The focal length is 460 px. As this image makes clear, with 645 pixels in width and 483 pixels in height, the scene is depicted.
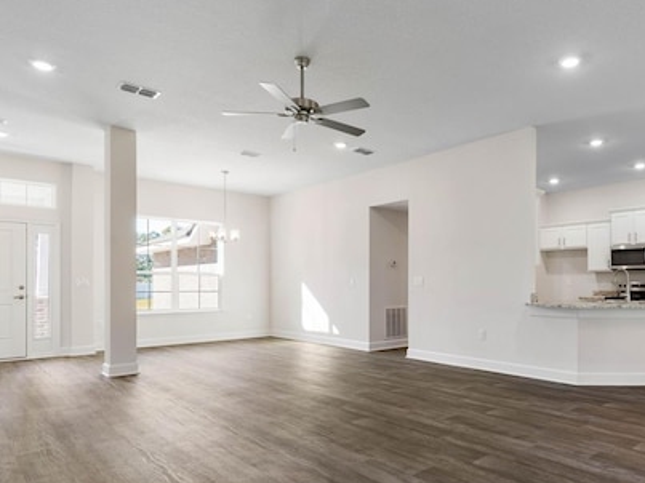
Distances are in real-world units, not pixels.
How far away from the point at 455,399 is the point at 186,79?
396 cm

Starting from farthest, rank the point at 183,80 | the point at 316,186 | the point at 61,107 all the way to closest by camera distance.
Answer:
the point at 316,186, the point at 61,107, the point at 183,80

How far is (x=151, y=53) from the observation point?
4197 millimetres

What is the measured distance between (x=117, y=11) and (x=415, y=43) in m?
2.11

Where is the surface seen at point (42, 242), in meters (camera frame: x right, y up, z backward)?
(-4.24, -0.06, -8.04)

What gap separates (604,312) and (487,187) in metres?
2.14

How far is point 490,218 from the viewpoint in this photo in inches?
228

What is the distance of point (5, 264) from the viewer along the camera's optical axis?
25.2 feet

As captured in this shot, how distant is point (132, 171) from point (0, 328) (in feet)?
11.1

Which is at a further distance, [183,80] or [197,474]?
[183,80]

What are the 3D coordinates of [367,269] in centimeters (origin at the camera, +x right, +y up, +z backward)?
(81, -49, -784)

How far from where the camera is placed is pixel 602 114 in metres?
4.80

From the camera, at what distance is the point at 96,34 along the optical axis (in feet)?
12.9

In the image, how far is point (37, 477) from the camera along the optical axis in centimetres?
300

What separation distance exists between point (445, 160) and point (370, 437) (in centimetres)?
437

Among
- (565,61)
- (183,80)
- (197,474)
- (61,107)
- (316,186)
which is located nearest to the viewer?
(197,474)

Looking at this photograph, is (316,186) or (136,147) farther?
(316,186)

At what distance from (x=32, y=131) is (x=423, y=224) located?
517 centimetres

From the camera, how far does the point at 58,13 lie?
3.65 meters

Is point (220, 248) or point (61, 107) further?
point (220, 248)

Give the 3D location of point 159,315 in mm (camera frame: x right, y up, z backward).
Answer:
(-2920, -1414, -9079)

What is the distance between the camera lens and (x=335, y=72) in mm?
4249

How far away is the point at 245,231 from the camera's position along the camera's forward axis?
33.3 ft
